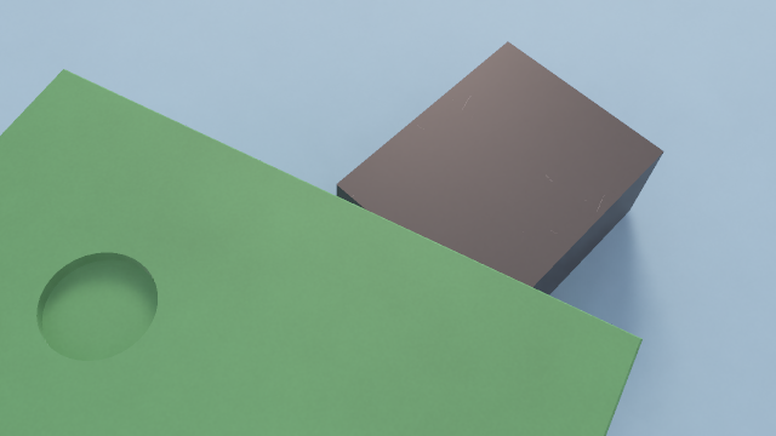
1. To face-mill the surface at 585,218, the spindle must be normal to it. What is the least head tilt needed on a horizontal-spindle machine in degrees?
90
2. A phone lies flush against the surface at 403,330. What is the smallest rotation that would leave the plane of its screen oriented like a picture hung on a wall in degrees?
90
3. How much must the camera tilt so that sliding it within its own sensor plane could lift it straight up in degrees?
60
